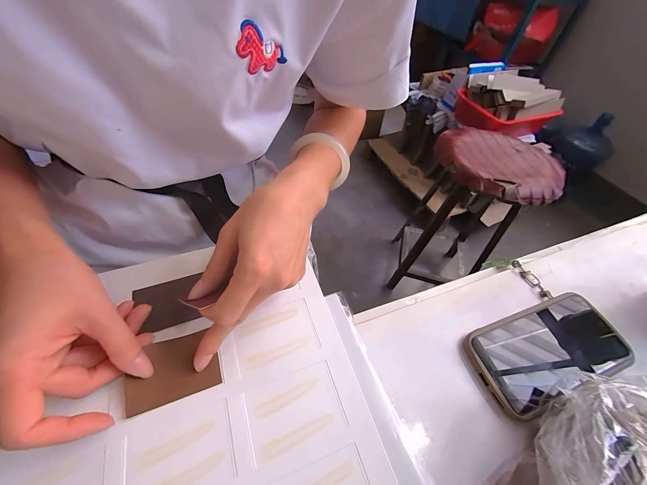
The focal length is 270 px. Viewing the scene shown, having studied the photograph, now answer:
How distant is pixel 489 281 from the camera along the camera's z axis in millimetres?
344

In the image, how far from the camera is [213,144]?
24.5 centimetres

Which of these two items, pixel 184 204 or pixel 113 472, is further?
pixel 184 204

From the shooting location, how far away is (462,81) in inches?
49.24

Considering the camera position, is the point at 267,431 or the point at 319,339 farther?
the point at 319,339

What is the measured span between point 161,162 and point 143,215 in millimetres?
72

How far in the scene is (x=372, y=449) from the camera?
197 mm

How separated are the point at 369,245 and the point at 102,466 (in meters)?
1.23

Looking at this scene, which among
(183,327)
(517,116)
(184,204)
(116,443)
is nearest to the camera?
(116,443)

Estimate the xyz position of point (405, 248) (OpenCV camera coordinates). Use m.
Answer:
(0.346, 0.026, 1.151)

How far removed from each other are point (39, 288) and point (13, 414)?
0.07 m

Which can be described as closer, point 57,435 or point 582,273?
point 57,435

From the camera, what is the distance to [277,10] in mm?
181

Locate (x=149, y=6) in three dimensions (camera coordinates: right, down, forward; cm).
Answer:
(-9.7, -13.2, 15.2)

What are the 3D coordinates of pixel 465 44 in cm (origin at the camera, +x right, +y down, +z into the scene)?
(83.3, -116.6, 160.4)

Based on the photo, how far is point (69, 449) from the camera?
0.621ft

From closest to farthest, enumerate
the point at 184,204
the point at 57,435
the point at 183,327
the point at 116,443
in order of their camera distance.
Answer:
the point at 57,435 → the point at 116,443 → the point at 183,327 → the point at 184,204

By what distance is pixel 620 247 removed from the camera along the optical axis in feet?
1.27

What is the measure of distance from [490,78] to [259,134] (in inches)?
49.81

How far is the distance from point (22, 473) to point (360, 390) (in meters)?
0.24

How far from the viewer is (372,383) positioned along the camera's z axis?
0.23m

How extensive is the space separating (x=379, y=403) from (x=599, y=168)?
203.6 centimetres

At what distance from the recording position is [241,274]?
19.2 centimetres
